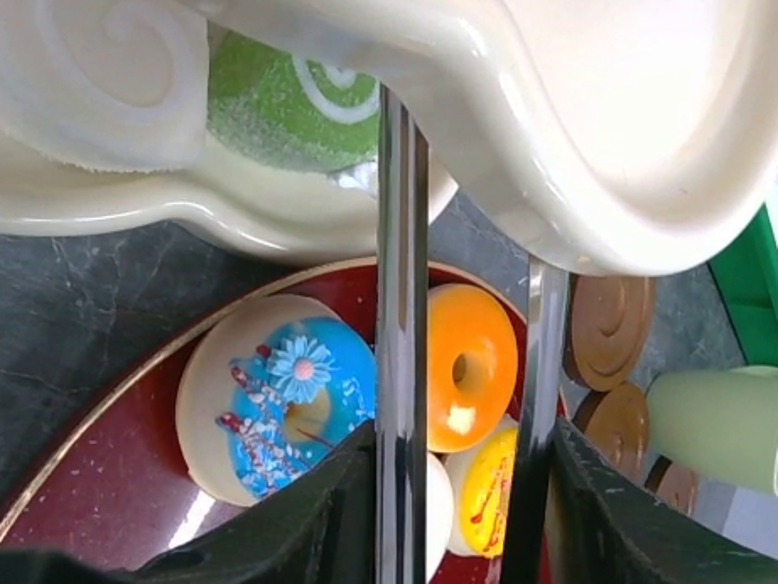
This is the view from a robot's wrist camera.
Hey, is the blue donut more than 5.2 cm away from the gripper's fingertips if you measure in a straight line? yes
If the blue donut were picked up and set down at the pale green mug, which way would it have moved across the image: left or right? right
Tell me whether the pale green mug has to head closer to the camera or farther from the camera to reach the blue donut. closer
Is the pale green mug found to the left or right of the green sweet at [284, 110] in this wrist-cam image? right
If the robot picked up the green sweet and carried it to the pale green mug, would that object end up farther from the camera or closer to it than where it started? farther
